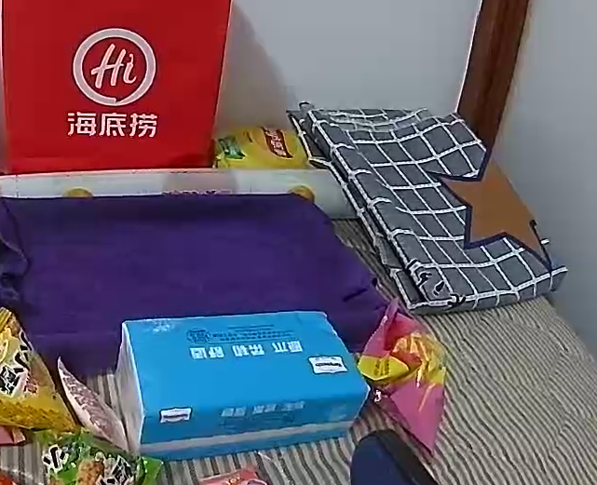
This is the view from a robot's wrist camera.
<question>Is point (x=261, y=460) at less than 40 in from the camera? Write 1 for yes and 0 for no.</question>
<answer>1</answer>
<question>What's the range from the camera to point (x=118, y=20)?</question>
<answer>20.4 in</answer>
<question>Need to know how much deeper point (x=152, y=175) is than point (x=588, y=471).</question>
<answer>5.3 in</answer>
